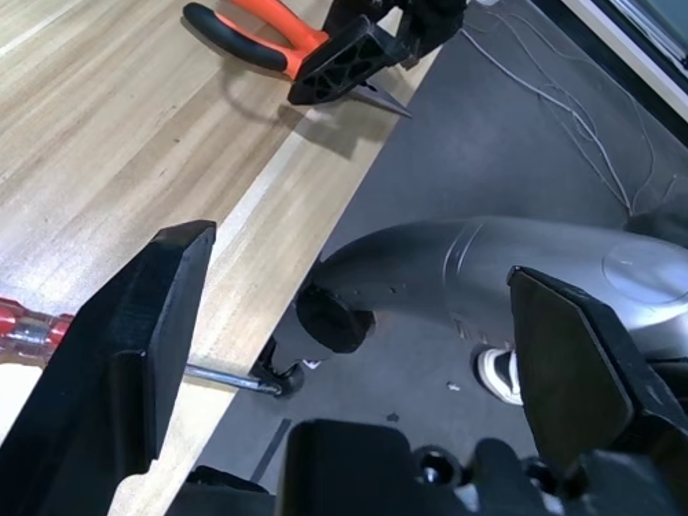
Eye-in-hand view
How far does the camera sit from point 205,352 (inches)? Number only.
9.9
How big is the depth gap between point 544,143 and point 489,330 (inches)? Number only.
39.2
Out of point 381,80 and point 604,405, which one is the farther away?
point 381,80
Figure out whether point 376,84 or point 307,388 is nearer the camera.
point 376,84
